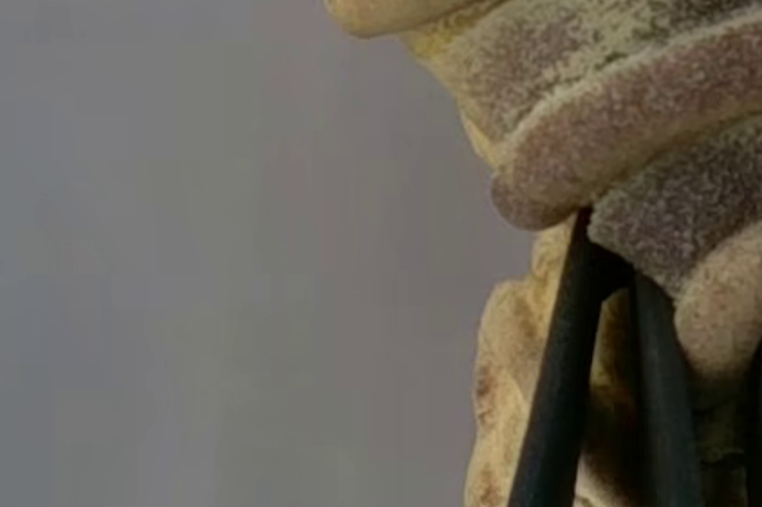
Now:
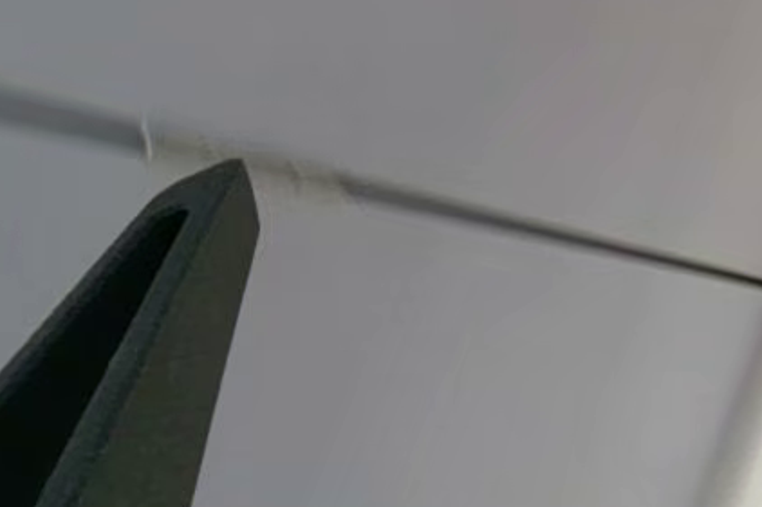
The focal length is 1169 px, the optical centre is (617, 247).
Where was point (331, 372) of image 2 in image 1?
out of view
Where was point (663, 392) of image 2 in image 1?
out of view
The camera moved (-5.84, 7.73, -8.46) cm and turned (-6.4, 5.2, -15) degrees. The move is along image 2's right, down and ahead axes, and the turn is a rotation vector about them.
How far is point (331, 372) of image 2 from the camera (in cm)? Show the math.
In image 1: out of view, so can't triangulate
Depth by eye ≈ 26.9 cm
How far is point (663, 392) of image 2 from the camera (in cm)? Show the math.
In image 1: out of view, so can't triangulate
Depth by eye ≈ 35.8 cm
